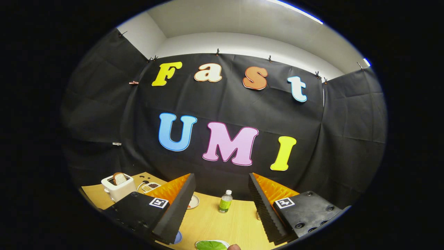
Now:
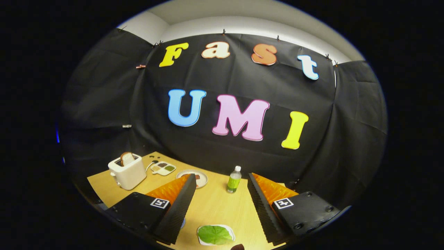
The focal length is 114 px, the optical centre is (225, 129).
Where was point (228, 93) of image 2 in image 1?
[218, 120]
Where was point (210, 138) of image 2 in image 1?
[200, 163]
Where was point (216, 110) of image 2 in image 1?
[206, 137]
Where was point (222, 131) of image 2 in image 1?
[212, 157]
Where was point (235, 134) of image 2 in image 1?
[225, 160]
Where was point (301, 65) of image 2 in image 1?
[291, 88]
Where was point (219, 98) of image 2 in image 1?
[209, 125]
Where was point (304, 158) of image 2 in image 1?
[293, 177]
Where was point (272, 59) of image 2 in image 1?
[263, 83]
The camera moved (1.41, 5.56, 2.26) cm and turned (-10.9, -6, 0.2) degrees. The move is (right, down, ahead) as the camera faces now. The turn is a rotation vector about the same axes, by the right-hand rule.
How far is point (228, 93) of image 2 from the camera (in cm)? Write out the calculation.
Match in image 1: (218, 120)
Lens distortion: too large to triangulate
Depth by eye ~ 76.0 cm
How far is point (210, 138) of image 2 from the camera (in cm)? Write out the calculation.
Match in image 1: (200, 163)
Lens distortion: too large to triangulate
Depth by eye ~ 83.6 cm
